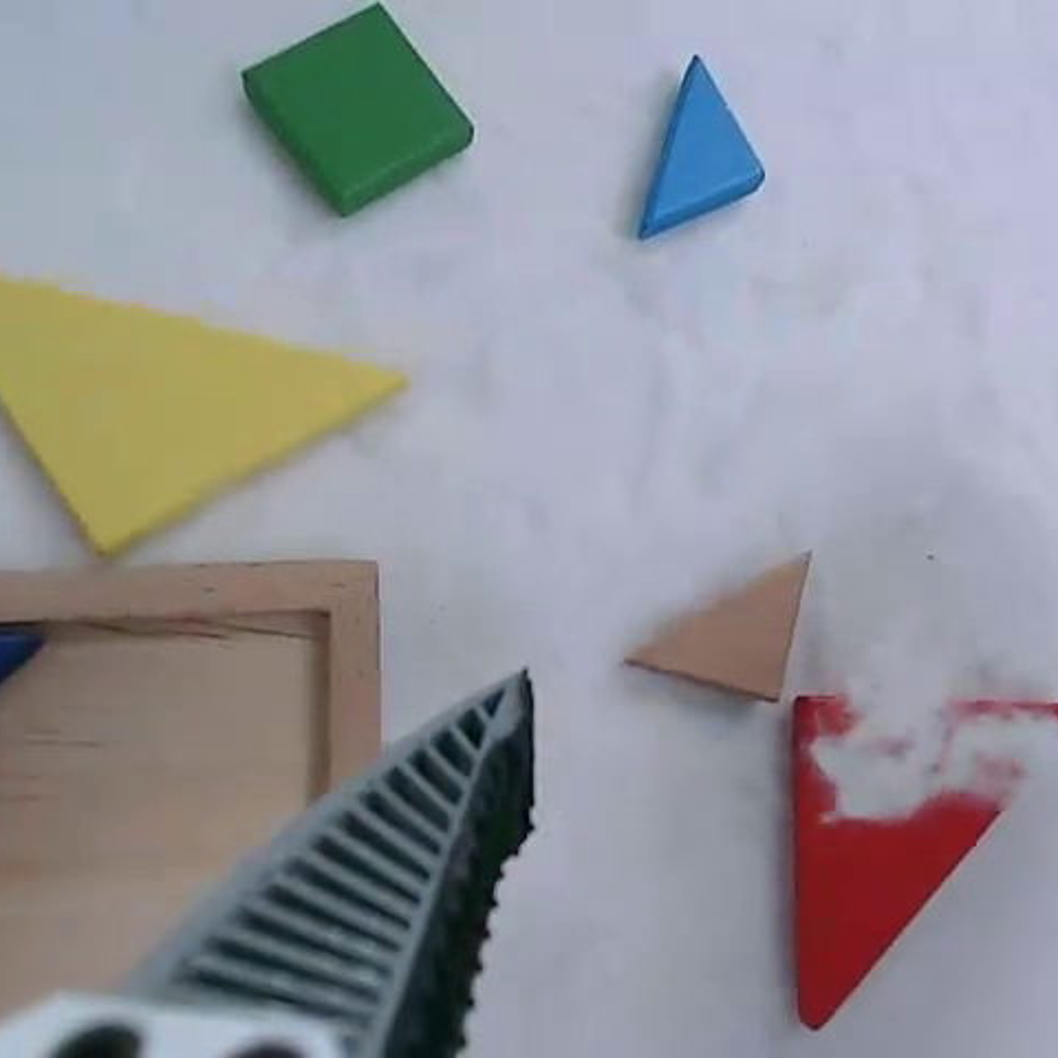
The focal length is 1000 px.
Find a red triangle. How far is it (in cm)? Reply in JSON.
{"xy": [865, 871], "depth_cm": 20.0}
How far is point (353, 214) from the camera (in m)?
0.20
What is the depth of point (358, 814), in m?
0.10
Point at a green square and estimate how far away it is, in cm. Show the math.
Position in the image: (351, 98)
Opposite edges: (287, 148), (426, 67)
Apparent size = sqrt((426 - 287)^2 + (148 - 67)^2) = 161 px
Physical size ≈ 3.3 cm
Distance from the camera = focal length * physical size / apparent size = 1000 * 3.3 / 161 = 20.5 cm
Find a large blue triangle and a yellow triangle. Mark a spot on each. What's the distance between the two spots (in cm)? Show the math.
Large blue triangle: pixel (708, 166), depth ≈ 21.4 cm
Yellow triangle: pixel (144, 408), depth ≈ 18.7 cm
Difference across the image ≈ 12.1 cm
Depth difference = 21.4 - 18.7 = 2.7 cm
Straight-line distance = sqrt(difference across the image^2 + depth difference^2) = sqrt(12.1^2 + 2.7^2) = 12.4 cm
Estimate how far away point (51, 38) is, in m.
0.20
